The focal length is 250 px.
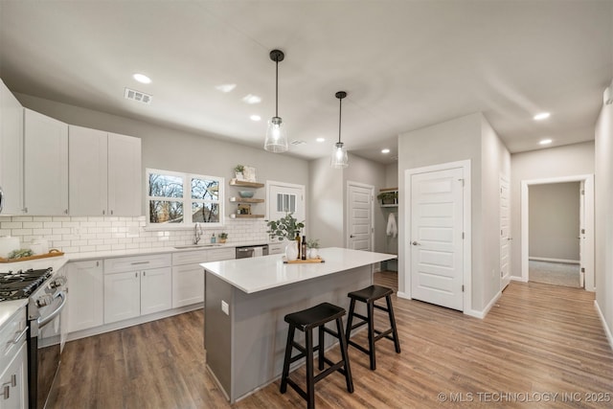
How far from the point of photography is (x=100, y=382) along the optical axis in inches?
83.3

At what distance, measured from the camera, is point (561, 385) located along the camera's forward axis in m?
2.08

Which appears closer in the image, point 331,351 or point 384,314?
point 331,351

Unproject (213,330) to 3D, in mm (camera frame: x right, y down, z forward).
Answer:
(-824, 1115, 2197)

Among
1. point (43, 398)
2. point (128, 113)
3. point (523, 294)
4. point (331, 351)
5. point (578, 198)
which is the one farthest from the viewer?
point (578, 198)

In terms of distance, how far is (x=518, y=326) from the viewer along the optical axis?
3.16 m

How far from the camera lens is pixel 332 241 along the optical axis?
564 cm

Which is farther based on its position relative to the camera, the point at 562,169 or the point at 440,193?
the point at 562,169

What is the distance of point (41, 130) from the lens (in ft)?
8.66

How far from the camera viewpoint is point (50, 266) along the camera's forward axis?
2322mm

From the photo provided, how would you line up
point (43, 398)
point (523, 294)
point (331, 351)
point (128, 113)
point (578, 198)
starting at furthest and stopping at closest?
point (578, 198) → point (523, 294) → point (128, 113) → point (331, 351) → point (43, 398)

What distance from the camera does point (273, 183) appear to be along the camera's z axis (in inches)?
213

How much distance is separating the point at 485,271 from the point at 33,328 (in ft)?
15.2

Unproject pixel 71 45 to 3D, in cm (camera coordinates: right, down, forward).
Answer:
(-196, -133, 208)

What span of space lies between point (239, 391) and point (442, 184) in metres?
3.62

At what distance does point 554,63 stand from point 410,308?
3285mm

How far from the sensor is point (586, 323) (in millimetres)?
3238

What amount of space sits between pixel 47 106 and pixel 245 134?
2457 millimetres

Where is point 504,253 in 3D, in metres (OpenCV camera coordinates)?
(3.74, 0.92, 4.71)

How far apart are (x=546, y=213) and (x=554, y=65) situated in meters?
7.39

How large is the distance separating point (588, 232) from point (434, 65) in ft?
15.7

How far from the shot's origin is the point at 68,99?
3.02 m

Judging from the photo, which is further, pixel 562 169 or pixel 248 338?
pixel 562 169
